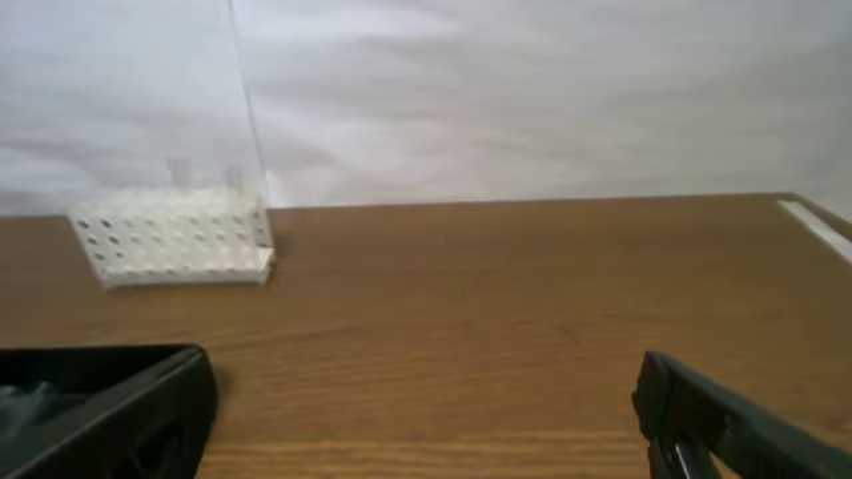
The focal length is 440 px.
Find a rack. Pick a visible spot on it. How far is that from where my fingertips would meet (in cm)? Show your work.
Where the fingertips would meet: pixel (428, 373), depth ≈ 9.8 cm
Rack: pixel (175, 238), depth ≈ 44.6 cm
Ahead = object depth - fingertip depth = 44.6 - 9.8 = 34.8 cm
Right of the fingertips ≈ -26.0 cm
Down from the fingertips ≈ -3.5 cm
Distance = sqrt(ahead^2 + right^2 + down^2) = sqrt(34.8^2 + (-26.0)^2 + (-3.5)^2) = 43.6 cm
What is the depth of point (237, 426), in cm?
32.1
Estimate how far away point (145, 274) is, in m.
0.468
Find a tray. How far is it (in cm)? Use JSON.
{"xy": [88, 366], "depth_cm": 33.4}
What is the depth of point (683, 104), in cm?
57.4
